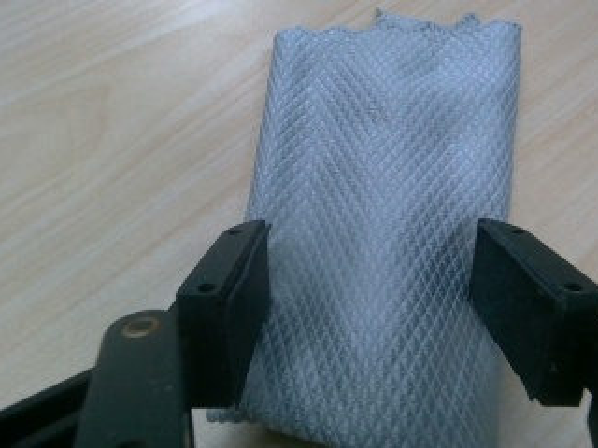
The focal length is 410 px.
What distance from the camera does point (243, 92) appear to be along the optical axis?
5.70 inches

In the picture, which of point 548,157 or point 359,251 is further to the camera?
point 548,157

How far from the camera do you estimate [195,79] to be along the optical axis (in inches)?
5.84

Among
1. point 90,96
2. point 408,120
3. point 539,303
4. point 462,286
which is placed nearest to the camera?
point 539,303

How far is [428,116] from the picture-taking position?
125 mm

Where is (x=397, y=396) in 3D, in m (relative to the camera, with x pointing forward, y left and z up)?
(0.082, -0.020, -0.036)

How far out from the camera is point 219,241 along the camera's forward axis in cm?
8.6

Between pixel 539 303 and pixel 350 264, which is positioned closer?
pixel 539 303

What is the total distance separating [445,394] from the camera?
82 mm

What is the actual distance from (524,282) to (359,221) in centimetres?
4.0

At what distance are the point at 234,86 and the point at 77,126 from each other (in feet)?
0.179

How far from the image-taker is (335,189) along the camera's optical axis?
103 millimetres

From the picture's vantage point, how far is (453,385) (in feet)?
0.271

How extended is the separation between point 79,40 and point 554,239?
0.593 ft

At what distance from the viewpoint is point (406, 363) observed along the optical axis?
8.4 cm

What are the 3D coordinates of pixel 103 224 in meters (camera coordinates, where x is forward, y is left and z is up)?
(0.129, 0.059, 0.000)

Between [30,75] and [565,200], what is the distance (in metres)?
0.189
